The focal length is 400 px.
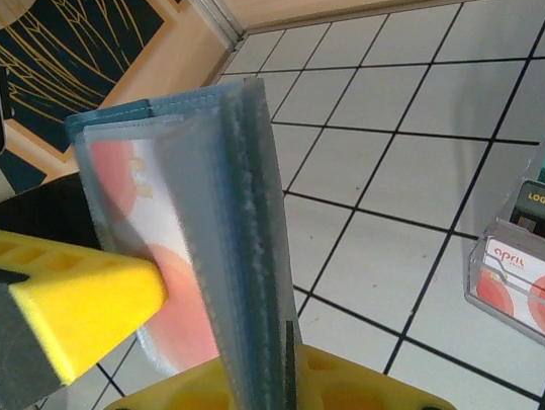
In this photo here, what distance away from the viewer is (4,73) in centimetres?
16.2

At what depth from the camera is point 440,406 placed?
2.44 inches

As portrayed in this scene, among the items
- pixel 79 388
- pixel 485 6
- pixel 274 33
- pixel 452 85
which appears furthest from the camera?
pixel 274 33

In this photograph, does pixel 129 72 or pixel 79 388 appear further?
pixel 129 72

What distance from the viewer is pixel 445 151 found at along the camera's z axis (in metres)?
0.394

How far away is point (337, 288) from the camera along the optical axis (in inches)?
14.88

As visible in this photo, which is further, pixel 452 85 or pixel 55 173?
pixel 55 173

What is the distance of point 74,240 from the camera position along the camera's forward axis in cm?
18.4

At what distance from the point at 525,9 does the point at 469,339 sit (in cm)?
36.0

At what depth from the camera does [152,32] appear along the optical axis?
29.01 inches

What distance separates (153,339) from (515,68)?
1.397ft

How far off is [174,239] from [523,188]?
0.845ft

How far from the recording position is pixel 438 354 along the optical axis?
30.1cm

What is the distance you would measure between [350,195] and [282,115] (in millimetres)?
197

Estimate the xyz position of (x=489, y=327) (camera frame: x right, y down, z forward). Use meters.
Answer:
(0.160, 0.090, 0.292)

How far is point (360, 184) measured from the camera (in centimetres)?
43.0

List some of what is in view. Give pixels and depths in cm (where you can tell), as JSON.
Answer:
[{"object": "clear stand", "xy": [539, 276]}, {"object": "red blotch", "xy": [170, 317], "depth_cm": 13.1}]

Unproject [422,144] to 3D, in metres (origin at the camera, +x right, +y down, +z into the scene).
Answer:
(0.153, -0.062, 0.414)
